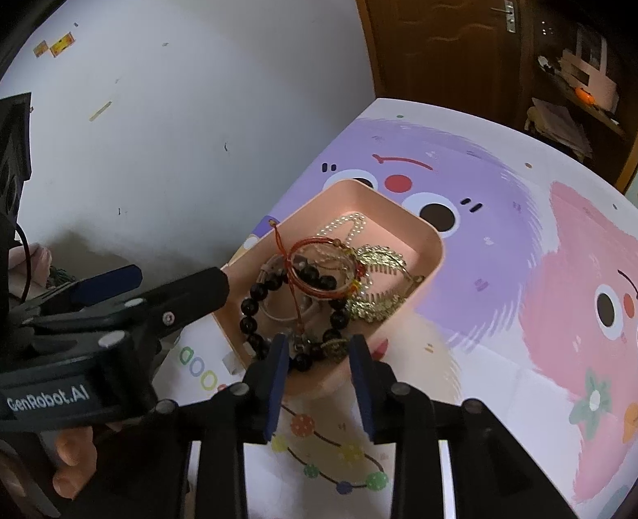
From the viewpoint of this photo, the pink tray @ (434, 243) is 7.4 inches away.
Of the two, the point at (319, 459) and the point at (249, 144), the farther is the point at (249, 144).
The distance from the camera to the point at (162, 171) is 21.7 inches.
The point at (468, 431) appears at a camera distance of 2.0 inches.
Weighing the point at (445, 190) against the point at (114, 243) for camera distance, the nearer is the point at (445, 190).
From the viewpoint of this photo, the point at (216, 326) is 9.2 inches away.
